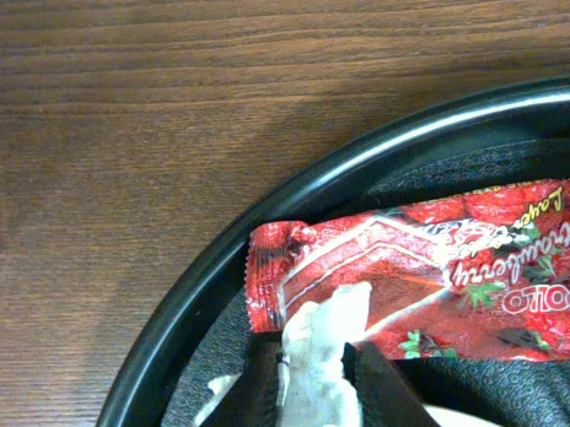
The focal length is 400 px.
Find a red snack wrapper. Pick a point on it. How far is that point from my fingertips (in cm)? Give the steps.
Where the fingertips would meet: pixel (318, 362), depth ≈ 9.5 cm
Red snack wrapper: pixel (514, 270), depth ≈ 12.8 cm
Forward = object depth - fingertip depth = 12.8 - 9.5 = 3.3 cm
Right of the fingertips ≈ 6.3 cm
Down from the fingertips ≈ -1.8 cm
Distance = √(forward² + right² + down²) = √(3.3² + 6.3² + (-1.8)²) = 7.3 cm
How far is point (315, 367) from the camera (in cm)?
10.3
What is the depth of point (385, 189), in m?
0.14
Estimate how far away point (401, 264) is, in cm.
13.3
